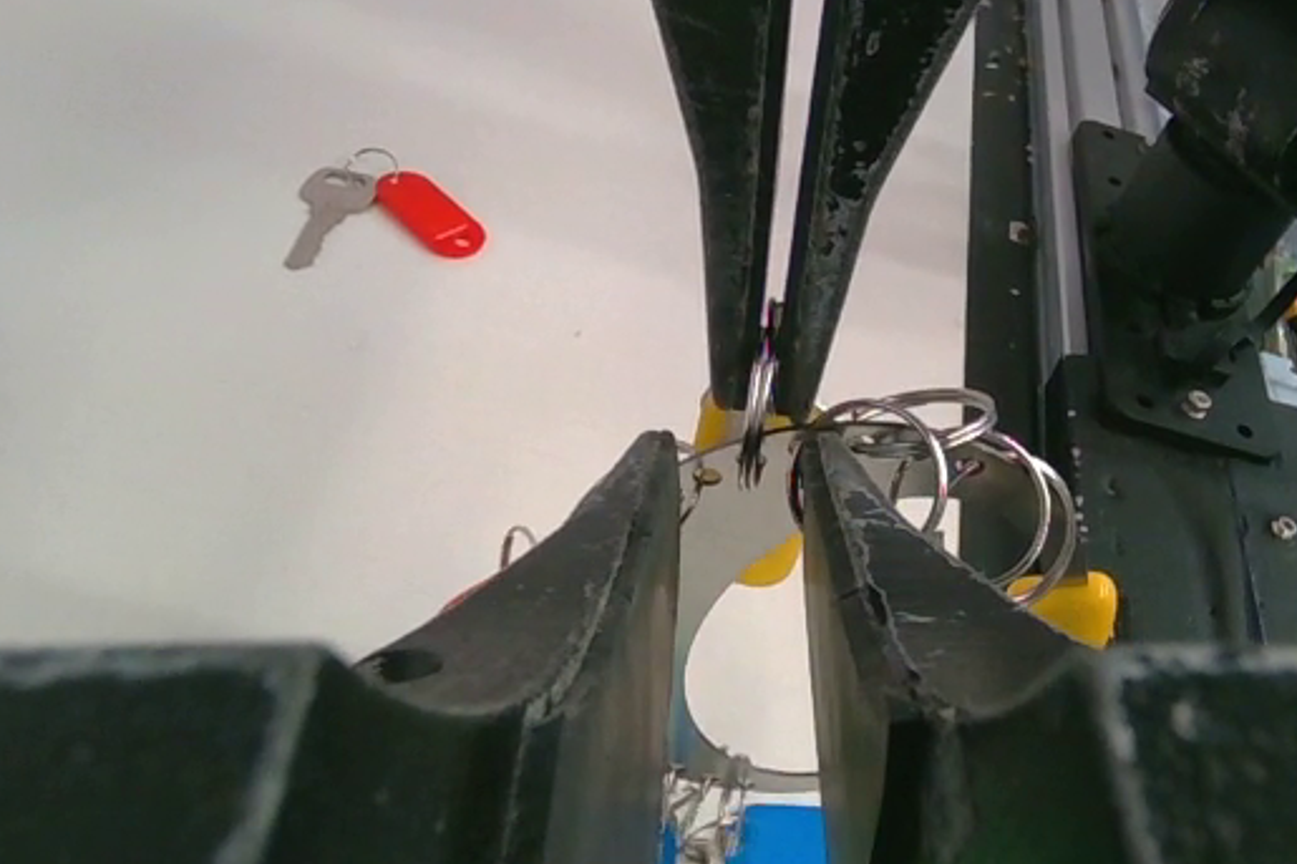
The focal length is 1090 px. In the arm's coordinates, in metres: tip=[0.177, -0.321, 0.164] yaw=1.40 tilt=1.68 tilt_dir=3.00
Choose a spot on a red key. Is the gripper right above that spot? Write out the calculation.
Red key: at (421, 207)
Where the gripper would land: (731, 479)
Gap right in the picture ≈ -0.087 m
Gap up in the picture ≈ 0.218 m
Picture right, in the arm's axes = (cos(yaw), sin(yaw)) = (cos(1.40), sin(1.40)) = (0.170, 0.985)
Picture up, in the arm's axes = (-sin(yaw), cos(yaw)) = (-0.985, 0.170)
Move = gap right · picture right + gap up · picture up = -0.087 · (0.170, 0.985) + 0.218 · (-0.985, 0.170) = (-0.230, -0.049) m
Goal = tip + move = (0.177, -0.321) + (-0.230, -0.049) = (-0.053, -0.370) m
Distance to move = √((-0.230)² + (-0.049)²) = 0.235 m
Lined up (within 0.02 m)? 0.235 ≥ 0.02, so no
